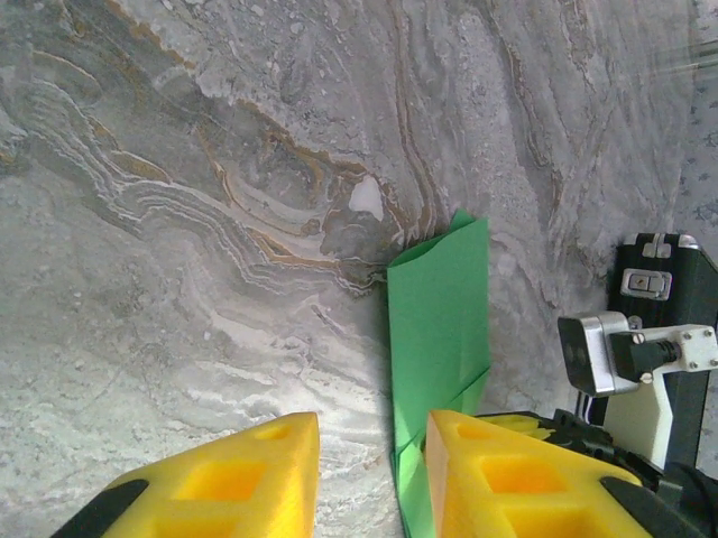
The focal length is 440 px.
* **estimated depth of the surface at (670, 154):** 563 millimeters
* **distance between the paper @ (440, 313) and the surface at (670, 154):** 513 millimeters
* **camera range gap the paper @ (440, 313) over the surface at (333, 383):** 44 millimeters
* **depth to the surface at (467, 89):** 239 millimeters
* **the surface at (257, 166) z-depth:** 156 millimeters
